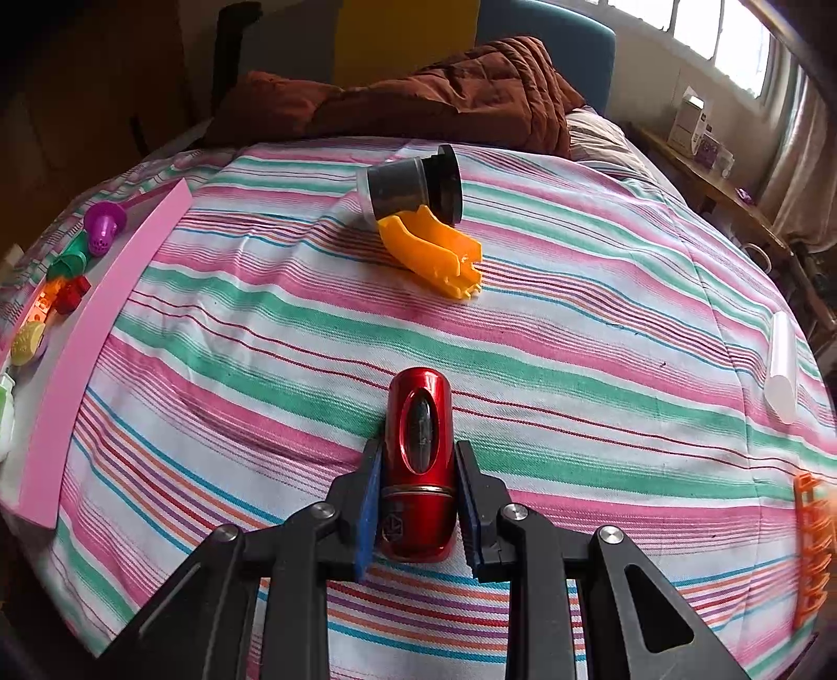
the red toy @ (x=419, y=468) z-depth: 10 centimeters
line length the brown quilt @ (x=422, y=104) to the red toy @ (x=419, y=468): 37 centimeters
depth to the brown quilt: 27 centimeters
